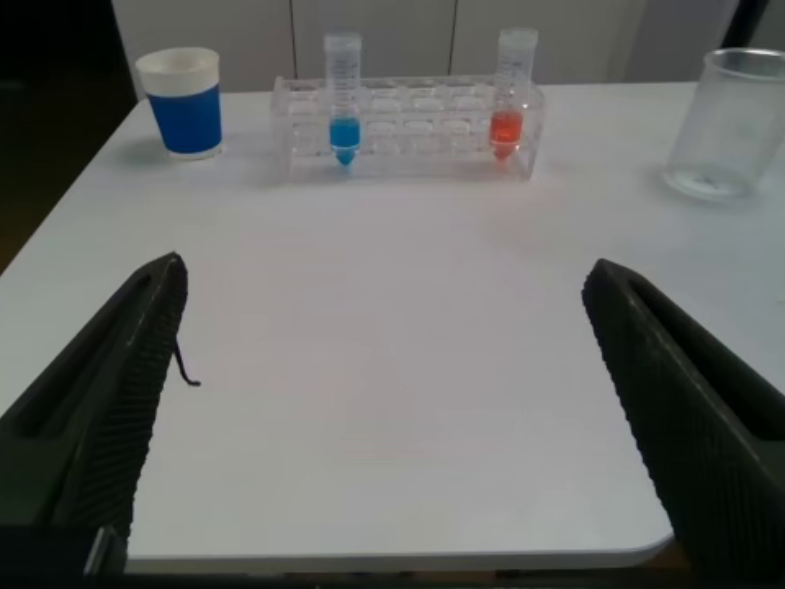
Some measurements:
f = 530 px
**Question:** If the blue-pigment test tube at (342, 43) were picked up and set down at the paper cup, which way would it have moved across the image: left or right?
**Answer:** left

**Question:** Is the width of the paper cup smaller than 100 millimetres? Answer yes or no.
**Answer:** yes

